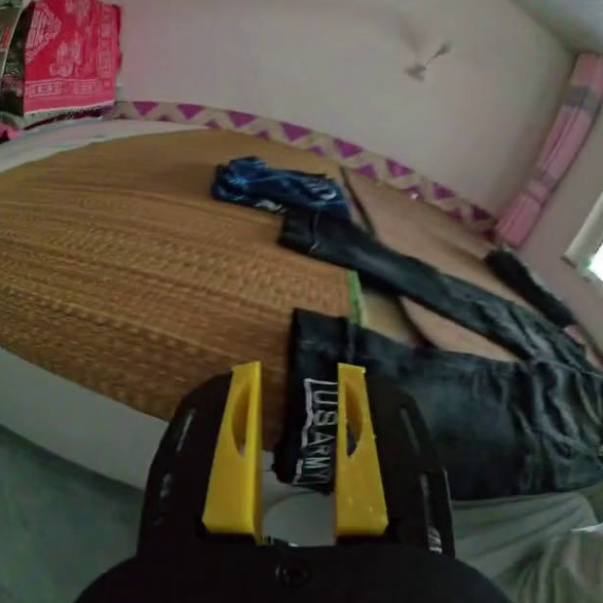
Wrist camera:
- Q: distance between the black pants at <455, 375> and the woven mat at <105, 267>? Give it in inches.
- Approx. 18.4 inches
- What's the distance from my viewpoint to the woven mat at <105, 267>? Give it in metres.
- Approx. 0.291 metres
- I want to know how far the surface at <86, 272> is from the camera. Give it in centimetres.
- Approx. 27.4 centimetres
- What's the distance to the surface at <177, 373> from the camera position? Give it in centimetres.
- Approx. 22.8 centimetres
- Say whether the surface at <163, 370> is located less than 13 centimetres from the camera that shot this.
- No
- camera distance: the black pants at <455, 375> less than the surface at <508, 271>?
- Yes
